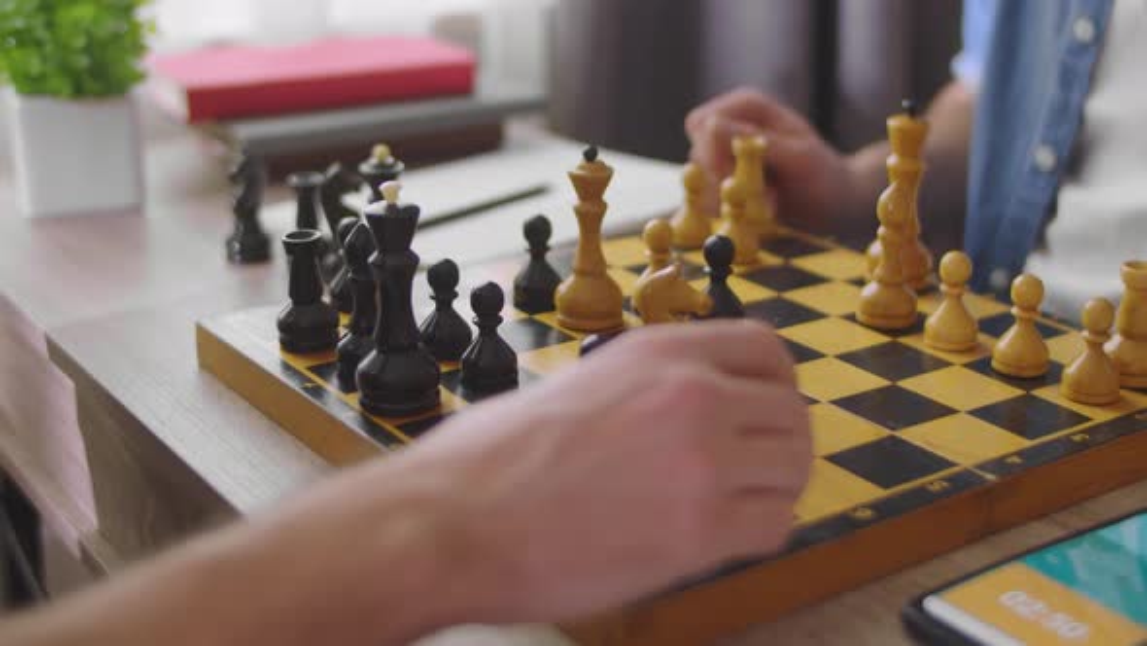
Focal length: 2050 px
* **the white pawn at (1093, 360) camera range:** 35.1in.
* **the red book at (308, 76) z-depth:** 53.6in.
* **the black chess piece at (395, 325) depth (from camera):** 34.8in.
* **the spot at pixel (660, 432) range from camera:** 28.6in.
* **depth to the spot at pixel (1027, 432):** 34.0in.
* **the spot at pixel (910, 543) depth (from camera):** 31.4in.
* **the spot at pixel (181, 401) distance to camera:** 37.0in.
